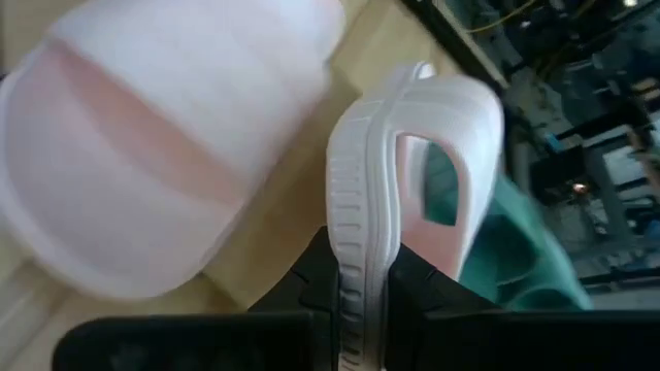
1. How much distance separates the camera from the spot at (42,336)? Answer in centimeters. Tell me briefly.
14.5 centimetres.
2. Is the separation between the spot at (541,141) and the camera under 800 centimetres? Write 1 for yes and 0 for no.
1
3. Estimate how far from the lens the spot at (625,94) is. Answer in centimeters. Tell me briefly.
Approximately 354.2 centimetres.
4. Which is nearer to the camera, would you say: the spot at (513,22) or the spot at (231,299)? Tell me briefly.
Looks like the spot at (231,299).
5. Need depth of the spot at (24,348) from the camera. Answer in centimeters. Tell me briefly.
Around 14.0 centimetres.
